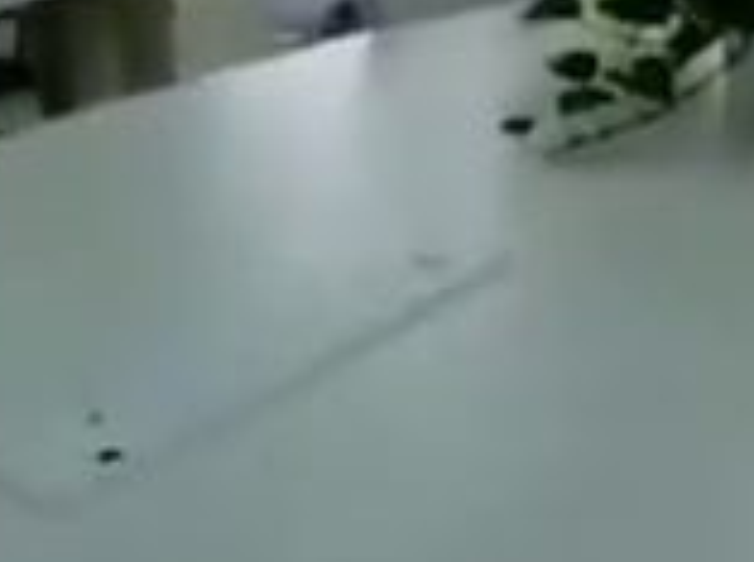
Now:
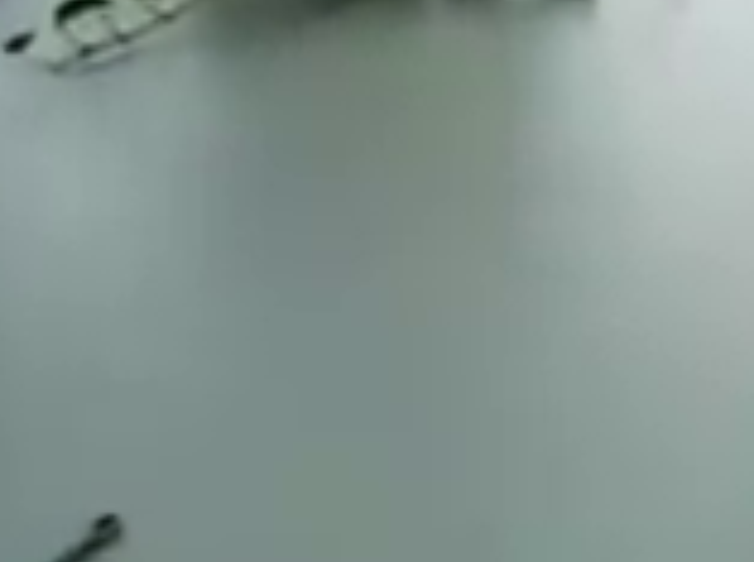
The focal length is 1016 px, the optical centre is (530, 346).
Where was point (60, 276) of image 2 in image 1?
[721, 404]
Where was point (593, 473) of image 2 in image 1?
out of view
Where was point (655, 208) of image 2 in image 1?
out of view
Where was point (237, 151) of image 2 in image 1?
out of view
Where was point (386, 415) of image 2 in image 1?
out of view
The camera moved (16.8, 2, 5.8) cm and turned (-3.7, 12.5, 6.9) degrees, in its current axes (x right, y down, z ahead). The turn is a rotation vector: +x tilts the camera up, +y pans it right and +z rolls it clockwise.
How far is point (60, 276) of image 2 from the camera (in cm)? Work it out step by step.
Same point in image 1: (721, 404)
Lens distortion: too large to triangulate
Depth ≈ 35.8 cm
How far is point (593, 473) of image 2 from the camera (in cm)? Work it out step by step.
Same point in image 1: out of view, so can't triangulate
Depth ≈ 25.5 cm
